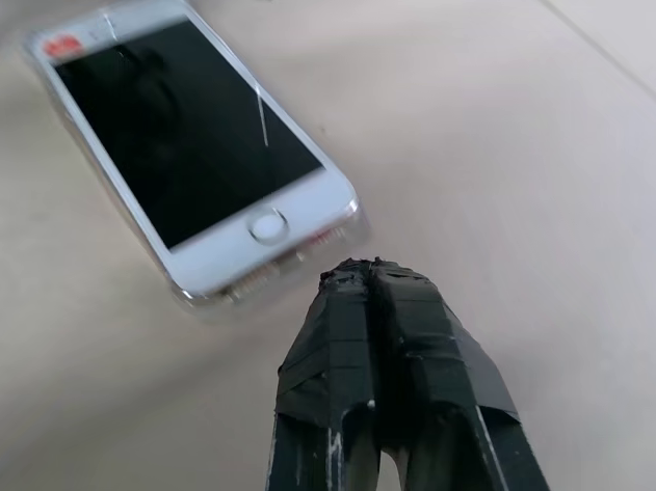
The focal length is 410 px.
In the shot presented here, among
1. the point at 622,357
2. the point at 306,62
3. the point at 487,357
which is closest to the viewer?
the point at 487,357

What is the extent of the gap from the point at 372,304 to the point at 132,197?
0.286ft

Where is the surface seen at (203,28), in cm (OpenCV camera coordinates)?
(-5.0, -8.7, 16.2)

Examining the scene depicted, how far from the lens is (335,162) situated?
0.466ft

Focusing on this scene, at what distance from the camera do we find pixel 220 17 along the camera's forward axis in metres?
0.168

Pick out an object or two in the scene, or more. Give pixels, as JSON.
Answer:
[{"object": "clear plastic phone case", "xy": [193, 299]}]

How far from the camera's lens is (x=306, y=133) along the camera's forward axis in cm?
14.7

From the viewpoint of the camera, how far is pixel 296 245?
12.1 centimetres

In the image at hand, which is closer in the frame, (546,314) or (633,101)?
(546,314)

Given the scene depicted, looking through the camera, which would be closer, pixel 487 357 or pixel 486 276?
pixel 487 357

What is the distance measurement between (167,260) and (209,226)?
0.015m

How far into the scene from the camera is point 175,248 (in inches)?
4.62

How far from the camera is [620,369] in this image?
0.410ft

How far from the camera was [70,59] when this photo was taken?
0.149m

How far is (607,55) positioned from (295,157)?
16.8 cm

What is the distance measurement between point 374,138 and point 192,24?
0.088 meters

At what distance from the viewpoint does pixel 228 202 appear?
12.5 centimetres

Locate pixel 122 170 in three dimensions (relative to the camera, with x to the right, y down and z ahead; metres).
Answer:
(-0.065, -0.024, 0.129)
